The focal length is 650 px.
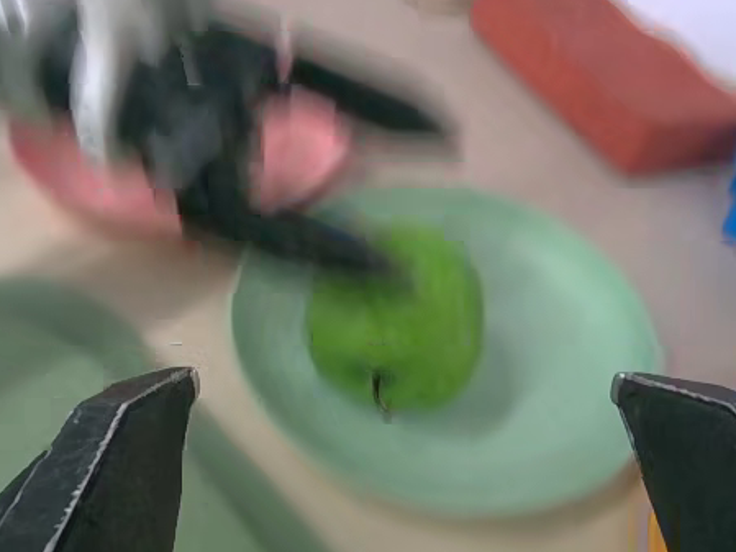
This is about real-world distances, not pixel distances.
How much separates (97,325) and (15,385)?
0.138 feet

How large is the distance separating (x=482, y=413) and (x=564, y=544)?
0.060 meters

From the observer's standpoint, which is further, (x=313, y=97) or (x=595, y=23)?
(x=595, y=23)

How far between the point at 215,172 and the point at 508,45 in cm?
35.9

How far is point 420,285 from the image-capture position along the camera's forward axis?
247 mm

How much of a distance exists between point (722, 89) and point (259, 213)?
0.378 metres

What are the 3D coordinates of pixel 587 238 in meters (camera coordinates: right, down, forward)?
(0.129, -0.022, 0.384)

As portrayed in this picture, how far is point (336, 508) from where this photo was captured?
9.23 inches

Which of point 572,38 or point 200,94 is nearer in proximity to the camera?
point 200,94

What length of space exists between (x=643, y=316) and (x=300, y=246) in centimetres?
17.5

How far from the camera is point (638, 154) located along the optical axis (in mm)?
426

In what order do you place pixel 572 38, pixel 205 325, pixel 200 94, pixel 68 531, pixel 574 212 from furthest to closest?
pixel 572 38
pixel 574 212
pixel 205 325
pixel 200 94
pixel 68 531

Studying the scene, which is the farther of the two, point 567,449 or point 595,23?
point 595,23

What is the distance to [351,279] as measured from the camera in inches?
9.51

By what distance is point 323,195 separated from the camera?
0.368 m

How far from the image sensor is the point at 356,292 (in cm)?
24.7

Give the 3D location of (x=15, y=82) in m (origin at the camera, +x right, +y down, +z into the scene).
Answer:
(-0.136, -0.075, 0.252)

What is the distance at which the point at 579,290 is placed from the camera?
33.0 centimetres

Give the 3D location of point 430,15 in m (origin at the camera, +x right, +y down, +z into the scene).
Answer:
(0.057, -0.235, 0.603)

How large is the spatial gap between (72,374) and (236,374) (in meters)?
0.067

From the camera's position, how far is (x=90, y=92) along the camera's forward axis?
0.719 ft

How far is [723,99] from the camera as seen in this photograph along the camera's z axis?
45.1 centimetres

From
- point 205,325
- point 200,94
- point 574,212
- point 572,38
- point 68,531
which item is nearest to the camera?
point 68,531
